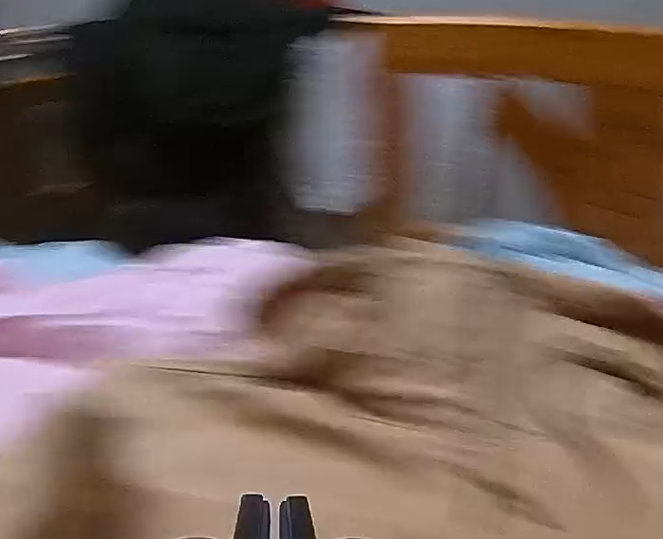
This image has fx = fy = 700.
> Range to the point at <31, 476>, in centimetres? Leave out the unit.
35.2
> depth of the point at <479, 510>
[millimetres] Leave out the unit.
343
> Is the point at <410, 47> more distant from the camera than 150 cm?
no
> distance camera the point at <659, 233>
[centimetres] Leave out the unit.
63.5
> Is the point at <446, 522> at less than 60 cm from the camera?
yes
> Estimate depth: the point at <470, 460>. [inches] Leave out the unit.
14.9
